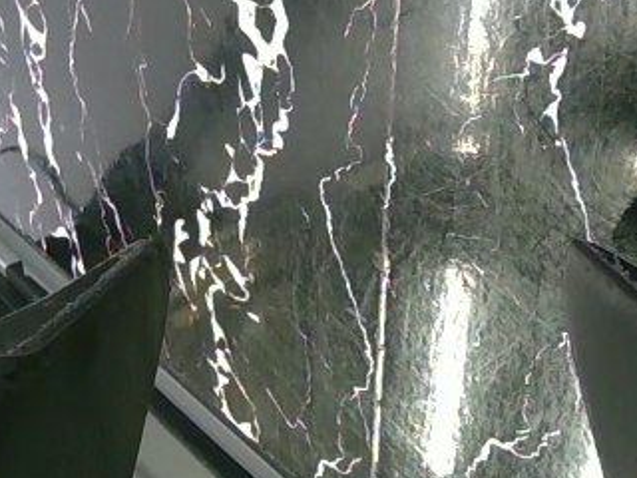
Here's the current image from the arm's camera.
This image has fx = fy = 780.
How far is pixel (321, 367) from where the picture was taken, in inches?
Close to 10 inches.

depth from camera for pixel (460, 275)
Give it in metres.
About 0.19 metres from the camera.

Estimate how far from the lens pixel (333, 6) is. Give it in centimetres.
Around 19 centimetres.

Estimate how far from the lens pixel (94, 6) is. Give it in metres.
I'd estimate 0.28 metres.

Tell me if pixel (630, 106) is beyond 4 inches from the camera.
Yes.

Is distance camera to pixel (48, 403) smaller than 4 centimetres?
No.

